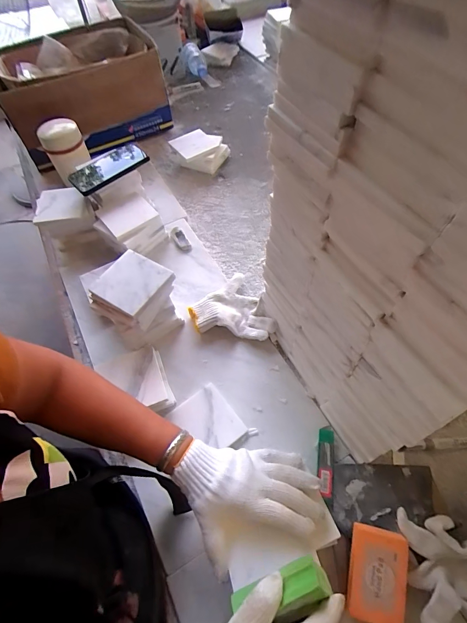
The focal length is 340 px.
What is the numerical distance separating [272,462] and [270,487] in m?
0.033

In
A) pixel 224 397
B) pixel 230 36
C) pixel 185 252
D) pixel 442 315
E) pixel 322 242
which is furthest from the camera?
pixel 230 36

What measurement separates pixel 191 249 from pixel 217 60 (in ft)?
2.999

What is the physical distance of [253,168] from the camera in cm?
91.8

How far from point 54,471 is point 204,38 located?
1585 mm

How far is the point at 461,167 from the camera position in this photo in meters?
0.196

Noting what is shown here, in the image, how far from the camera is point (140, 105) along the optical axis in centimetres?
92.1

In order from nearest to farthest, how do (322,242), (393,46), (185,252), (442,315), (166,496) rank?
1. (393,46)
2. (442,315)
3. (322,242)
4. (166,496)
5. (185,252)

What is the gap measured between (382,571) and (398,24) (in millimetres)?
521

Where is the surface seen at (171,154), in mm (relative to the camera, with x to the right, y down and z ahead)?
(-166, -422, 903)

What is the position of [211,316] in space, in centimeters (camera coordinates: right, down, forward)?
(-4.1, 0.9, 62.3)

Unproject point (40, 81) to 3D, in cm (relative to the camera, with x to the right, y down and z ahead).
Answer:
(-44.8, -53.3, 77.8)

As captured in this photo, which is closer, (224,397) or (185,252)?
(224,397)

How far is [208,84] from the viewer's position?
45.47 inches

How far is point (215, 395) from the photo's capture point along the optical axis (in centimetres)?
56.4

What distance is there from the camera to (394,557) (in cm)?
40.2

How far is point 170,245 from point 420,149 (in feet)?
2.034

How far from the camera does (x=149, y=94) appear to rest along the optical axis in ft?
3.012

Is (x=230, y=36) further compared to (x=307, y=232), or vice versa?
(x=230, y=36)

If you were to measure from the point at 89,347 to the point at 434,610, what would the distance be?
0.641 meters

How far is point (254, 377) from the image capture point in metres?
0.591

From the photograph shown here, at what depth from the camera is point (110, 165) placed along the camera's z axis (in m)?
0.755

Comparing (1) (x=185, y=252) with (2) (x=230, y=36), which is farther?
(2) (x=230, y=36)
